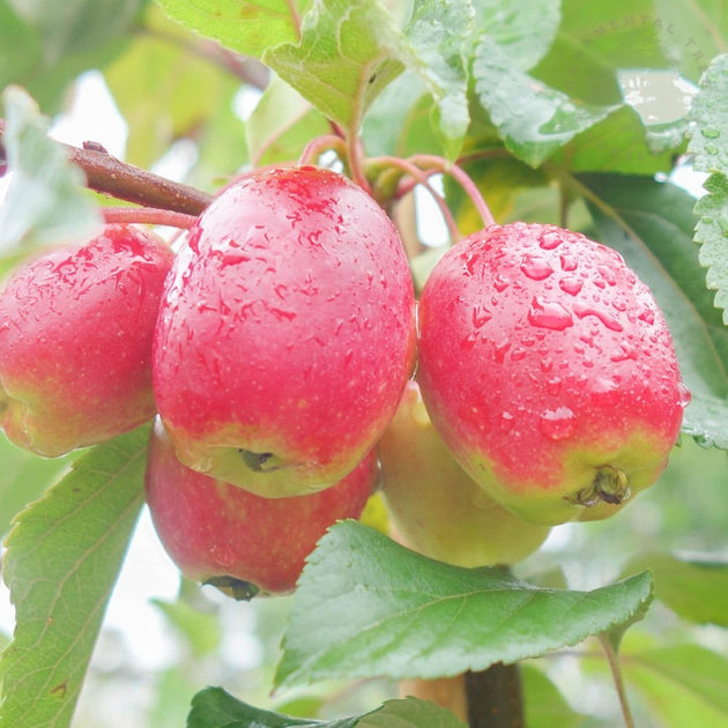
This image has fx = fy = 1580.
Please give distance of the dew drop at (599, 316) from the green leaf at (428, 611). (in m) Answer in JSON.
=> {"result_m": 0.05}
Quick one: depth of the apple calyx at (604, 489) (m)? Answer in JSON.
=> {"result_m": 0.25}
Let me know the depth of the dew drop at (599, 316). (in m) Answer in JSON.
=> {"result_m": 0.24}
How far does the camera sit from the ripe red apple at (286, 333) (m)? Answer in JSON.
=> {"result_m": 0.23}
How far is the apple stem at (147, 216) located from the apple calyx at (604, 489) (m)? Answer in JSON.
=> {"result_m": 0.09}
